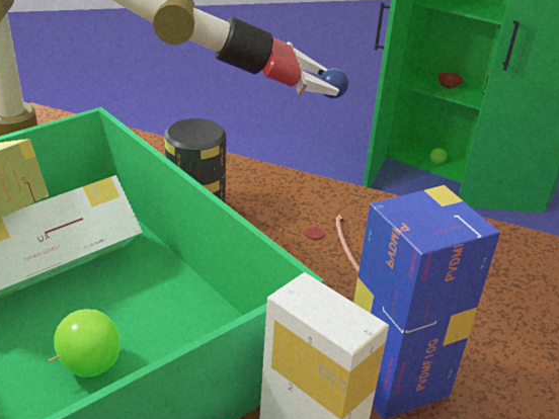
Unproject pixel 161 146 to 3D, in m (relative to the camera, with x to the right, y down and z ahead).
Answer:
(-0.173, -0.093, 1.015)

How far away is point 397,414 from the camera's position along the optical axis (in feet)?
2.093

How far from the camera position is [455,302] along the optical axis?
22.71 inches

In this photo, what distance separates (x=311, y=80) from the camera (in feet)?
3.144

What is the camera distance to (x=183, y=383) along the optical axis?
543 mm

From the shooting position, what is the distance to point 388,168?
2.621 meters

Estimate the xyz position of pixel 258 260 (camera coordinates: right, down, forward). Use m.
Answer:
(-0.020, 0.049, 0.666)

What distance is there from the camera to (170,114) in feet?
9.450

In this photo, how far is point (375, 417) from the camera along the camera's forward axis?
2.087 ft

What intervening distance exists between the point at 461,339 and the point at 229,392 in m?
0.208

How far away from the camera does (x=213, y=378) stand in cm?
56.6

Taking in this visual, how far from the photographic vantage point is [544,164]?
232.1 cm

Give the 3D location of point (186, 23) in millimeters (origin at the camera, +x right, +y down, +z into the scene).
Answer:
(-119, -237, 892)
